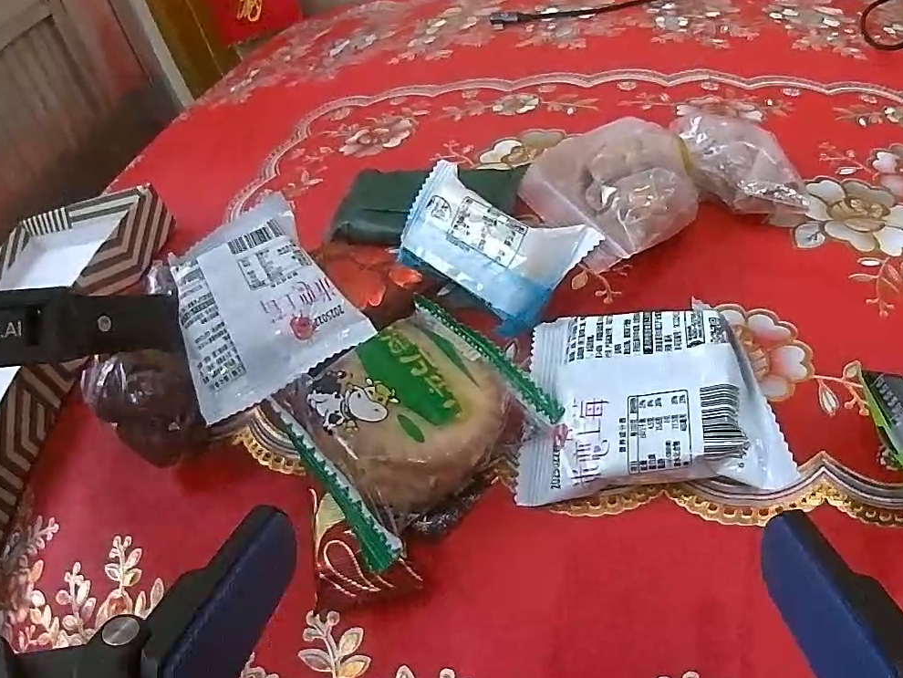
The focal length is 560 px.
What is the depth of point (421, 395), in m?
0.156
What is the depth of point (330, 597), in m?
0.152
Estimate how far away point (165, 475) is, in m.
0.191
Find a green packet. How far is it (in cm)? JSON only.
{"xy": [399, 422], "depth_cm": 14.7}
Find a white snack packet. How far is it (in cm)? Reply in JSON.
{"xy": [263, 316], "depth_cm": 16.9}
